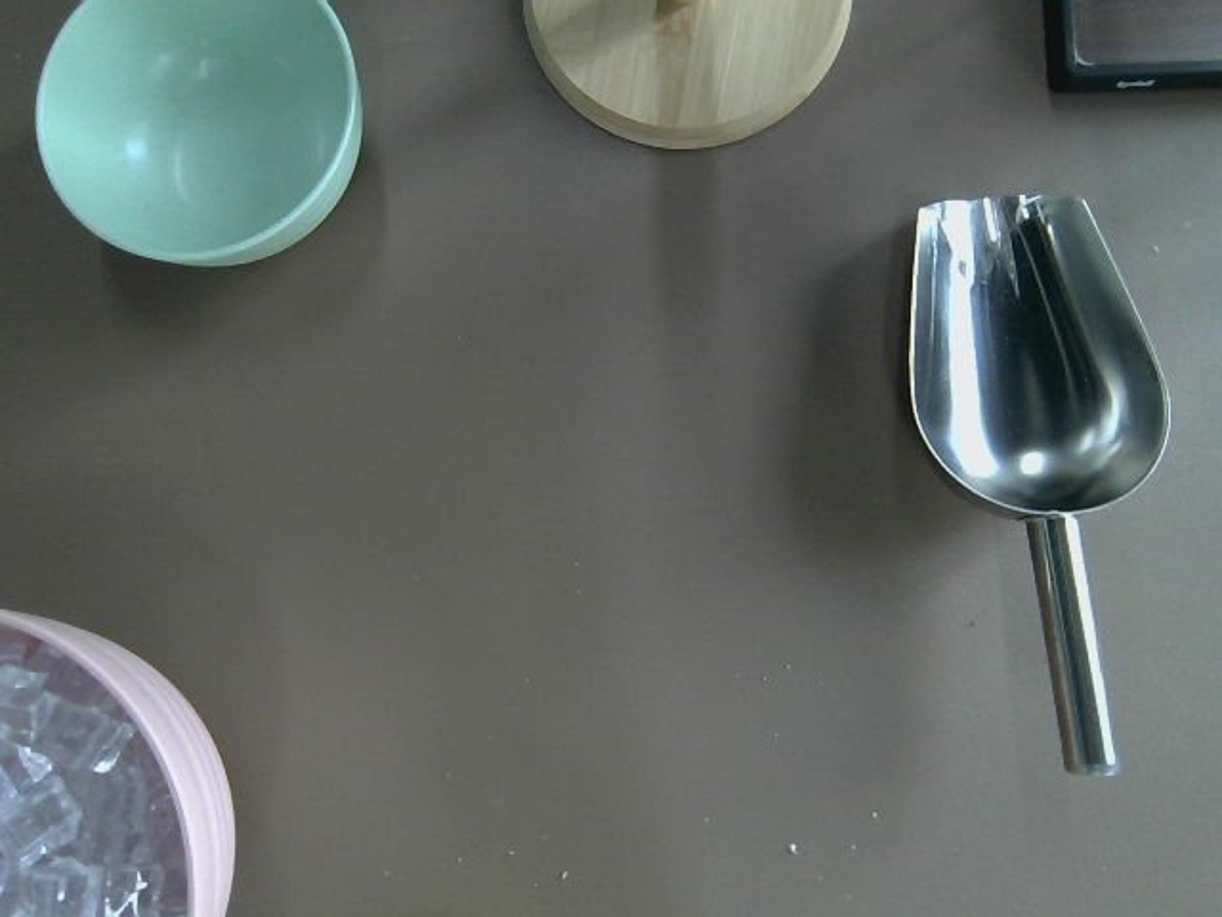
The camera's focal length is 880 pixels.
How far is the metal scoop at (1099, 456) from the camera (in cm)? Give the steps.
Physical size: about 7.4 cm
Opposite edges: (986, 503), (1170, 427)
Size in pixels = sqrt((1170 - 986)^2 + (503 - 427)^2) = 199 px
Distance from the camera = focal length * physical size / size in pixels = 880 * 7.4 / 199 = 32.7 cm
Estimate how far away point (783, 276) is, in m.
0.395
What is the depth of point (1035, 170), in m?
0.393
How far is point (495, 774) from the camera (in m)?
0.382
